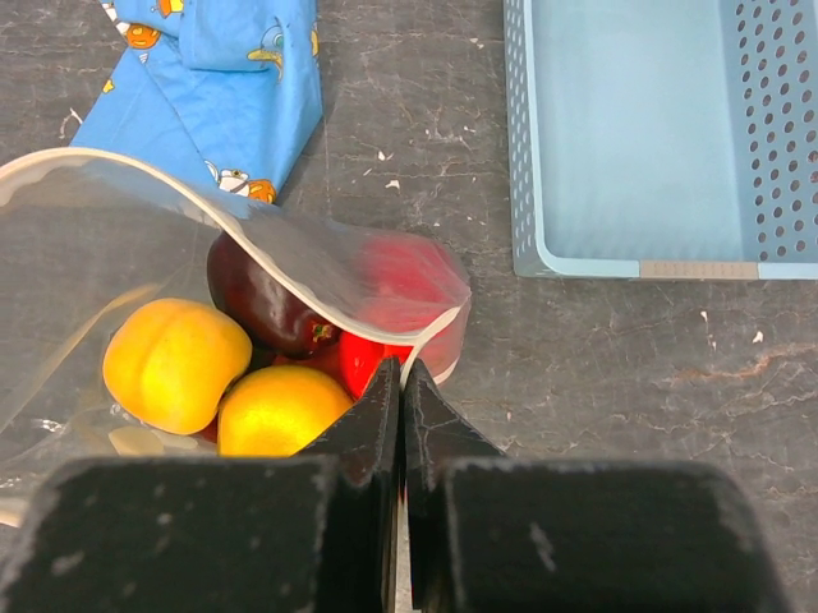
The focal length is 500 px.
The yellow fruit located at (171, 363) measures 5.4cm across.
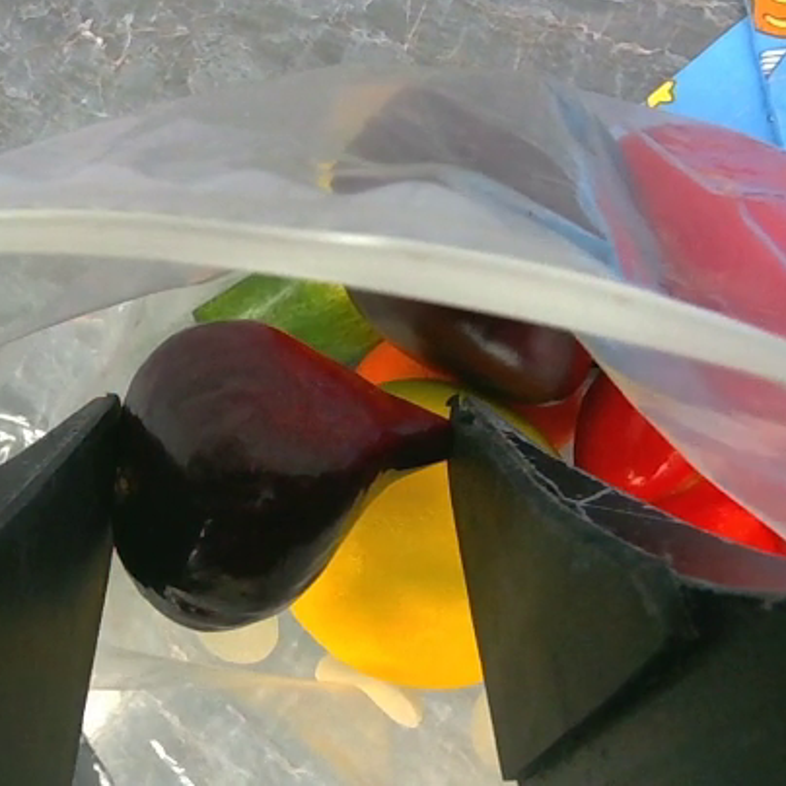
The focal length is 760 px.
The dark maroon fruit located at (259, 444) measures 4.8cm across.
